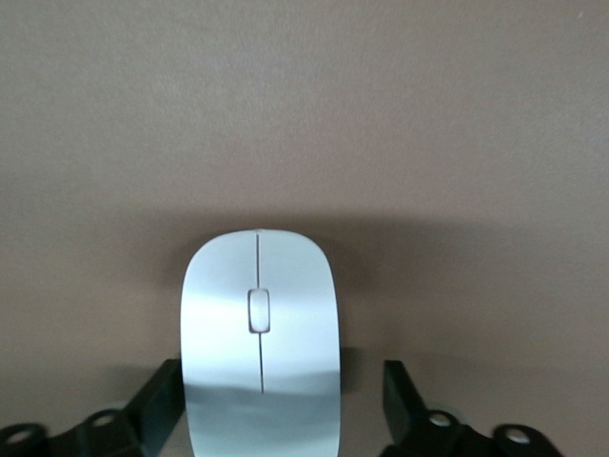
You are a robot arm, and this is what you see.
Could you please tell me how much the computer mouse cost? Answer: Sorry, the photo can't tell me that.
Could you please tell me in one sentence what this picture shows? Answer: A pale computer mouse with a scroll wheel rests on a plain brownish-grey surface, between two black gripper fingers.
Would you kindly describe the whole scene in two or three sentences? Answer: A pale computer mouse sits on a plain, brownish-grey surface, with its lower end cut off by the bottom edge of the photo. Black gripper fingers with round metal fasteners reach in on either side of it. Soft shadows fall around the mouse, and the rest of the surface is empty.
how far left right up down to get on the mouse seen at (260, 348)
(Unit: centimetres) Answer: The sideways and vertical offset from the gripper's axis to the mouse seen at (260, 348) is 0.7 centimetres left and 2.2 centimetres up.
